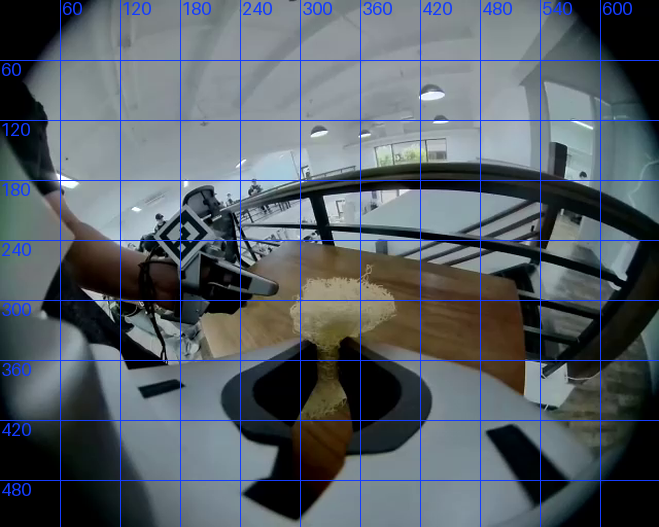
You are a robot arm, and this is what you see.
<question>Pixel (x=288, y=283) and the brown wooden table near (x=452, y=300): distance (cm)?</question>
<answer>50.5 centimeters</answer>
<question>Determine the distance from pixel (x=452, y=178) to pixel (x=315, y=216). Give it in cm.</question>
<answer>59.6 centimeters</answer>
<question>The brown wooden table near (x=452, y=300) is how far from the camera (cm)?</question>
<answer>31.8 centimeters</answer>
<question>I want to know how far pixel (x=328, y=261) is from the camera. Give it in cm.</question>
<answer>59.8 centimeters</answer>
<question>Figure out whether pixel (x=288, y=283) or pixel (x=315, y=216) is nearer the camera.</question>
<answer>Pixel (x=288, y=283)</answer>
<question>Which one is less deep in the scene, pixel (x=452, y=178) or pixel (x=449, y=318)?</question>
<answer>Pixel (x=449, y=318)</answer>
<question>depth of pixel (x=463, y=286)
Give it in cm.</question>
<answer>33.5 centimeters</answer>
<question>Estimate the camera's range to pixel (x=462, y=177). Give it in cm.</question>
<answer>30.8 centimeters</answer>
